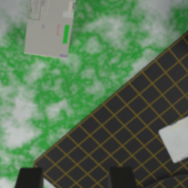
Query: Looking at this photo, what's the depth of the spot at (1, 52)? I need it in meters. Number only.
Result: 0.337
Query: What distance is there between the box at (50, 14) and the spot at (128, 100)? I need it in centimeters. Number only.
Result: 14.1
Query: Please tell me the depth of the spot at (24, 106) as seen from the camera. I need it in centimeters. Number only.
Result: 36.2
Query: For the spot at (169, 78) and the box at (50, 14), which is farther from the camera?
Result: spot at (169, 78)
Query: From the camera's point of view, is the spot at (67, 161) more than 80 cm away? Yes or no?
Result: No.
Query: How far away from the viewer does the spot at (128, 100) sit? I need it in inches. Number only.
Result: 14.7
